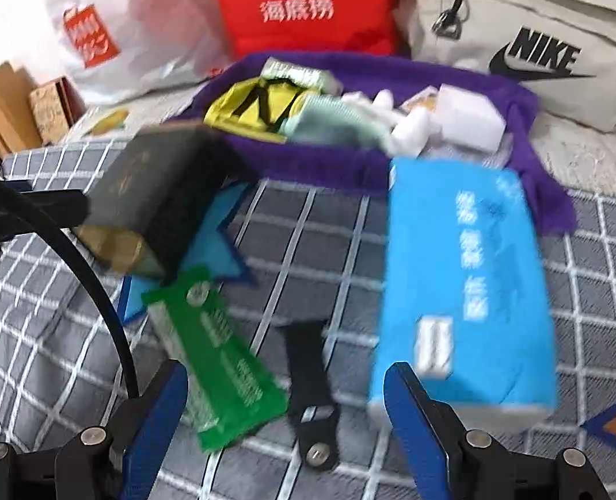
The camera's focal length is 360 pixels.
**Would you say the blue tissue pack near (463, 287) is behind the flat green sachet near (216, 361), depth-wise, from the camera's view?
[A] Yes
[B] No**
B

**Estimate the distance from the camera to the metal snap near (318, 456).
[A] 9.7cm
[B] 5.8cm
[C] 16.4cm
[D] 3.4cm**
C

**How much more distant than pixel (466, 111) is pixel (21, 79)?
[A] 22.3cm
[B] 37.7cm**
B

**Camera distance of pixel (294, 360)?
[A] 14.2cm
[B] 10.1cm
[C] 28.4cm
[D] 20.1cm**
D

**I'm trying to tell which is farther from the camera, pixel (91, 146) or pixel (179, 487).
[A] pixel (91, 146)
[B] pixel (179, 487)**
A

